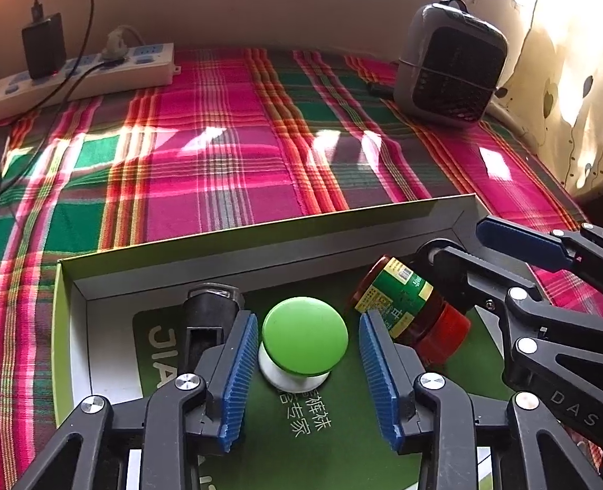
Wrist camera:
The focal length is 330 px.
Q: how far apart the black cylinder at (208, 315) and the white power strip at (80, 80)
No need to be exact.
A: 11 in
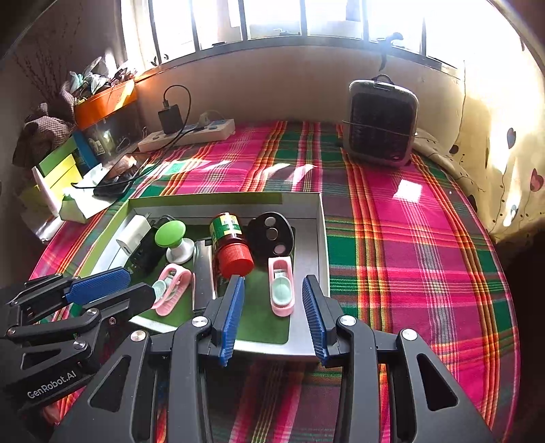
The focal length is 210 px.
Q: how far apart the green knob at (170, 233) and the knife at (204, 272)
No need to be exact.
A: 2 in
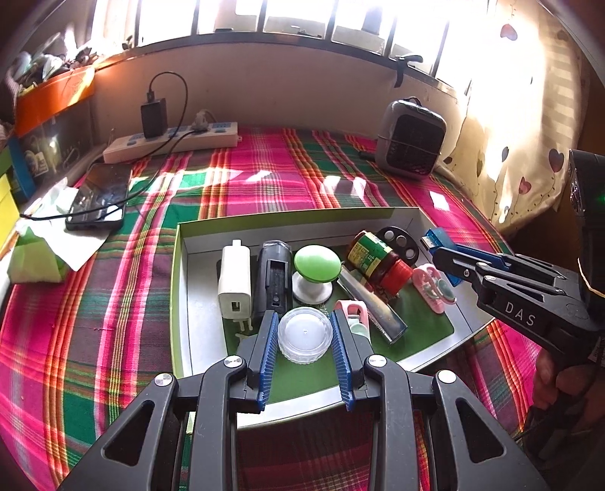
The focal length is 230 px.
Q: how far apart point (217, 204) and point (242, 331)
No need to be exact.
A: 6 in
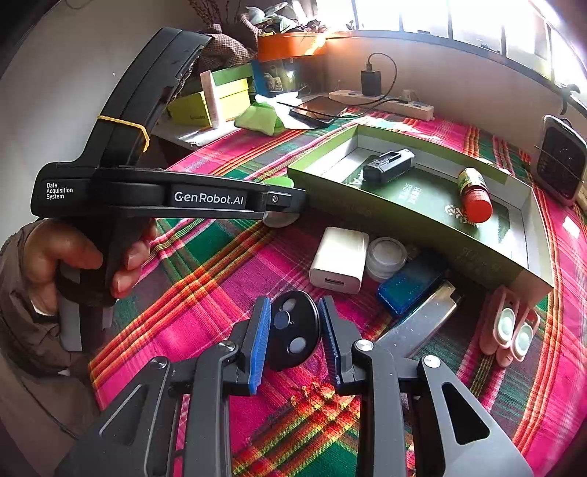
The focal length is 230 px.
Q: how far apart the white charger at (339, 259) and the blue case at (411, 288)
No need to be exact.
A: 2 in
